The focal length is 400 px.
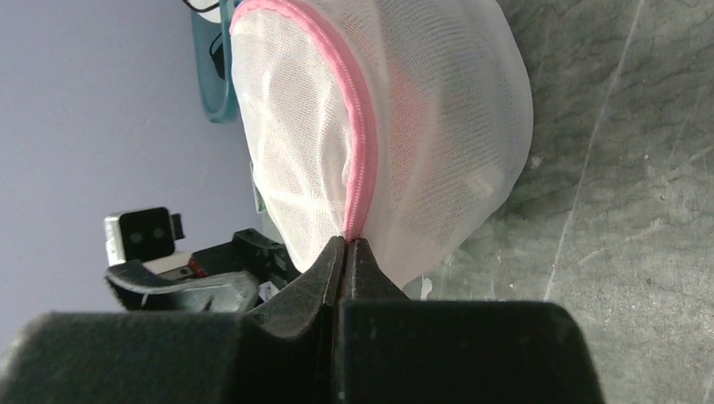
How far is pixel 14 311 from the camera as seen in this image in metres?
0.62

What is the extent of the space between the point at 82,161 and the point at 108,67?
6.44 inches

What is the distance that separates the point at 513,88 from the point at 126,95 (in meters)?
0.69

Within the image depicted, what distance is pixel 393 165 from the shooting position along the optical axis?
14.2 centimetres

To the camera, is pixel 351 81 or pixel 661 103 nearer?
pixel 351 81

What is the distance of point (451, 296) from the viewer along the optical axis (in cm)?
29.7

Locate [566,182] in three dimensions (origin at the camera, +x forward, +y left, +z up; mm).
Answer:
(203, -109, 10)

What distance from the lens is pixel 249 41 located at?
165 millimetres

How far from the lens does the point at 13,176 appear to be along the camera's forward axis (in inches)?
24.13

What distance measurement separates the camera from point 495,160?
0.568 ft

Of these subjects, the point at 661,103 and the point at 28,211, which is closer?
the point at 661,103

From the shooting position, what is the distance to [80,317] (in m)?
0.03

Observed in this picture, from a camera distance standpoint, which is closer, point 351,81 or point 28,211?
point 351,81

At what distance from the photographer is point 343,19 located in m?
0.14

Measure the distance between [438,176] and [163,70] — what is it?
2.301ft

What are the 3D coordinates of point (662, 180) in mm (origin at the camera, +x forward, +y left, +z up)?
(163, -130, 9)

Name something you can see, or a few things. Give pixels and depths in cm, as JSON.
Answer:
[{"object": "laundry bag", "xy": [427, 116], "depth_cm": 14.6}]

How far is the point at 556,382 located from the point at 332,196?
120mm
